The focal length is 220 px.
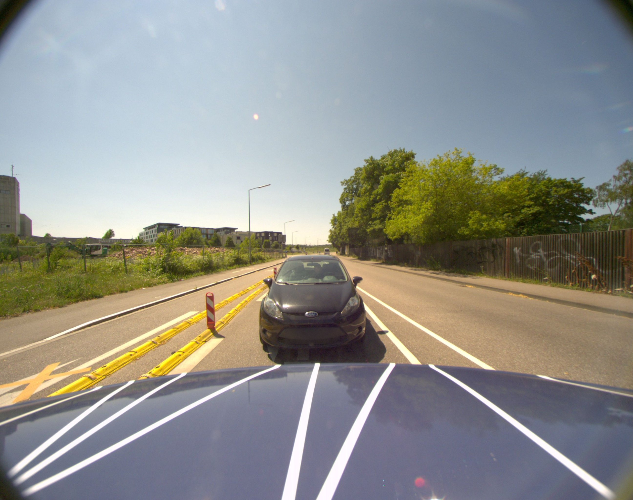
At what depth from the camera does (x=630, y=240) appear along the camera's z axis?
6.82m

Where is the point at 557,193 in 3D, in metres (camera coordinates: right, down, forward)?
(45.84, -11.17, 42.53)

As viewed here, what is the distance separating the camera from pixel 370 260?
30.6 metres

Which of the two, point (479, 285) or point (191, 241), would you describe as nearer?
point (479, 285)

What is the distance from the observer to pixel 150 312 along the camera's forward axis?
21.2ft

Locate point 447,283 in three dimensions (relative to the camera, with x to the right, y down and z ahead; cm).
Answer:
(669, 159, 1144)

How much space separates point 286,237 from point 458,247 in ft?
118

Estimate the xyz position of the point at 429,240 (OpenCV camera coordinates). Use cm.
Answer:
(840, -88, 1671)

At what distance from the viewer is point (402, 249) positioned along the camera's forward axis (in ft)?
72.0

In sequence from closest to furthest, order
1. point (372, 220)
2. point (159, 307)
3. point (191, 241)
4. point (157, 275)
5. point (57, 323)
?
1. point (57, 323)
2. point (159, 307)
3. point (157, 275)
4. point (372, 220)
5. point (191, 241)

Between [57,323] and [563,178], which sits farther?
[563,178]

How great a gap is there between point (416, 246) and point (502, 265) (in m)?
7.37

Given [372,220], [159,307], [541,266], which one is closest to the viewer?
[159,307]

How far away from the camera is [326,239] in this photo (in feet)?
219

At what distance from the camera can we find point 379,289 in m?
9.55

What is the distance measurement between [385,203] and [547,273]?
47.2 ft

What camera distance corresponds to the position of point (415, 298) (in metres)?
7.79

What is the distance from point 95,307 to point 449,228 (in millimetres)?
16691

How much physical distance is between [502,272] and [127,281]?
18.1 m

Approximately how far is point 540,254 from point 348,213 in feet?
88.8

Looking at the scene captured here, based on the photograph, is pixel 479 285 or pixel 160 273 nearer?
pixel 479 285

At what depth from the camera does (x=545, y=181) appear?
45.2 metres

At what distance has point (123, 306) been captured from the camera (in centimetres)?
690
